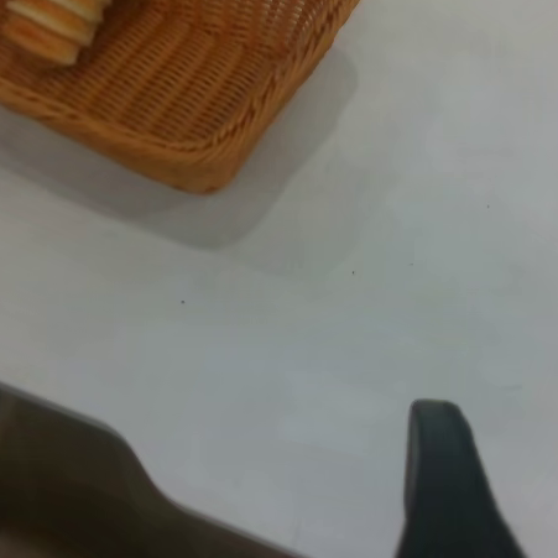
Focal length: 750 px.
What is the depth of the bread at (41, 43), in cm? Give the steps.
Physical size ≈ 5.2 cm
Opposite edges: (5, 25), (76, 60)
Size in the image = √((76 − 5)² + (60 − 25)²) = 79 px
Depth = focal length × physical size ÷ size in the image = 750 × 5.2 ÷ 79 = 49.4 cm
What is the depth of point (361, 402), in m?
0.437
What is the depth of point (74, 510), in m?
1.204
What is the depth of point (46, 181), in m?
0.505
